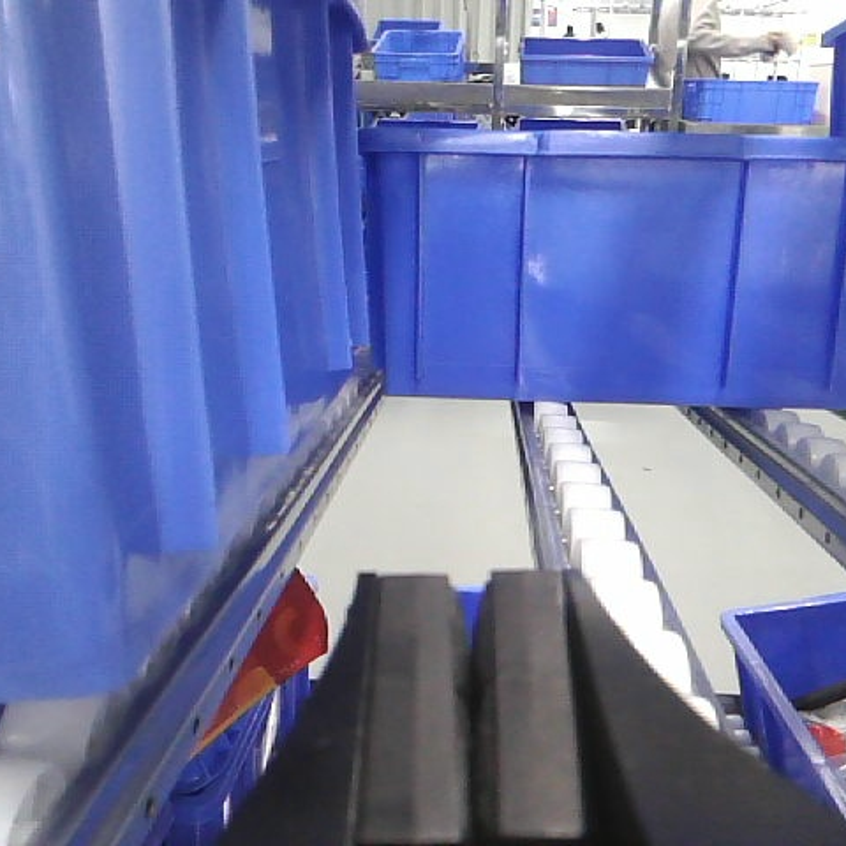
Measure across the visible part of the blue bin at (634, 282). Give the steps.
True size ≈ 17.4 cm
Opposite edges: (631, 401), (640, 135)
Size in the image = √((640 - 631)² + (401 - 135)²) = 266 px
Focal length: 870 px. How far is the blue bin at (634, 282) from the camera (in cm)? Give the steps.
Distance = focal length × true size / size in the image = 870 × 17.4 / 266 = 56.9 cm
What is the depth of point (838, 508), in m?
0.463
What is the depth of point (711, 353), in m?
0.582
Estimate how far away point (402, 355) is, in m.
0.609
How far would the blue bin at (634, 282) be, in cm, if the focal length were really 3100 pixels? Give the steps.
Distance = focal length × true size / size in the image = 3100 × 17.4 / 266 = 202.8 cm
